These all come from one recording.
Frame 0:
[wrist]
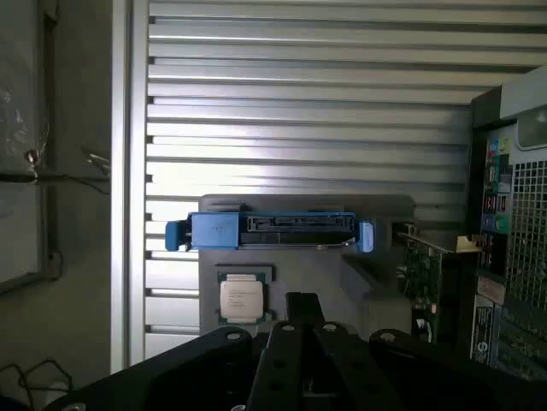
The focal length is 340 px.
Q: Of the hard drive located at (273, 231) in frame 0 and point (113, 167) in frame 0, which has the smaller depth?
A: the hard drive located at (273, 231) in frame 0
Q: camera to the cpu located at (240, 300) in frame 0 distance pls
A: around 33.0 cm
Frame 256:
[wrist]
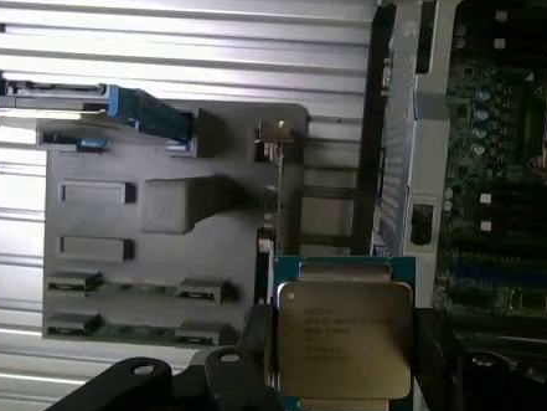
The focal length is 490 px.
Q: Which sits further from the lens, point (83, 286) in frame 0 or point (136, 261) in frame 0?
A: point (83, 286) in frame 0
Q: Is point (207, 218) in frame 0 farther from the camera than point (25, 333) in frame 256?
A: nope
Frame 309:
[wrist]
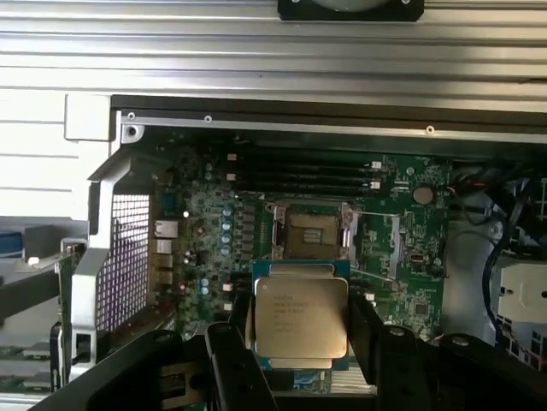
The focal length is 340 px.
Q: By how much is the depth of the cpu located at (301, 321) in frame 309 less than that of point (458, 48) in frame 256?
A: 22.9 cm
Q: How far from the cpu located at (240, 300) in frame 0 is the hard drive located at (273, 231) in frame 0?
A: around 16.1 cm
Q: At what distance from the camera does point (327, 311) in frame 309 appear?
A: around 13.4 cm
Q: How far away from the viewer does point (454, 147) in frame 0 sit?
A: around 34.1 cm
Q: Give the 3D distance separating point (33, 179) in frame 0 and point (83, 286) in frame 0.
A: around 81.1 cm
